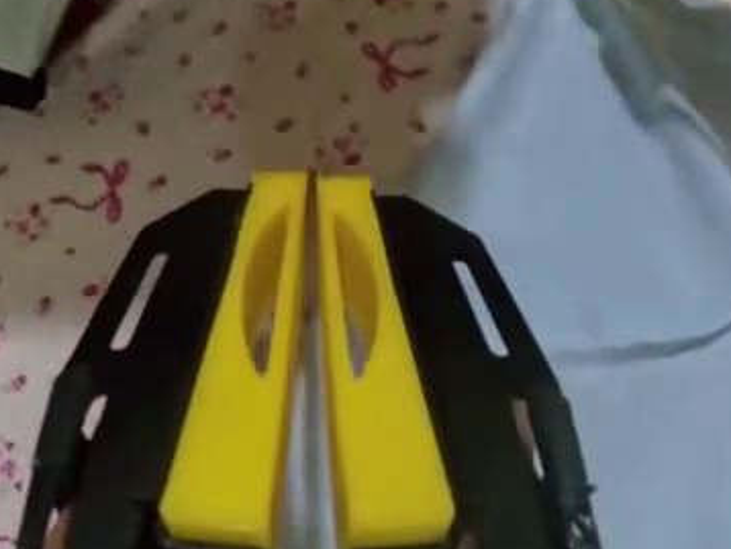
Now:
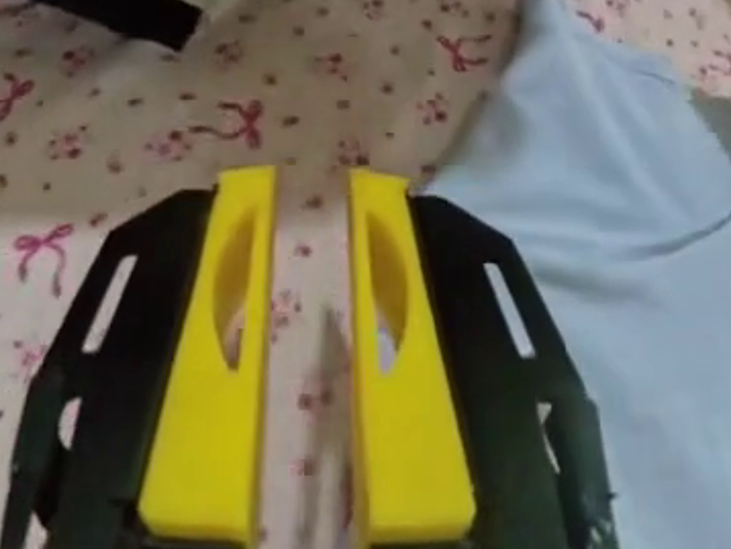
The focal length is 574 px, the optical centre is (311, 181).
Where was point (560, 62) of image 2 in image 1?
[546, 46]
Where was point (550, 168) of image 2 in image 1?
[506, 222]
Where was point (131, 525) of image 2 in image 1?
on the gripper
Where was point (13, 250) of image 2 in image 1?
out of view
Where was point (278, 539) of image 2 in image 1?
out of view
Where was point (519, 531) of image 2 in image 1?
on the gripper
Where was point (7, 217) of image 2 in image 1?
out of view
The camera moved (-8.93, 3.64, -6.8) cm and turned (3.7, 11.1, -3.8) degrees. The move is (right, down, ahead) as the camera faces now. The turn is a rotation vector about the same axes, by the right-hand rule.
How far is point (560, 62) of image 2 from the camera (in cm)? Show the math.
Match in image 1: (546, 46)
Lens distortion: too large to triangulate
Depth: about 30.5 cm
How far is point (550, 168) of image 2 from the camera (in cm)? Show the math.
Match in image 1: (506, 222)
Lens distortion: too large to triangulate
Depth: about 26.9 cm
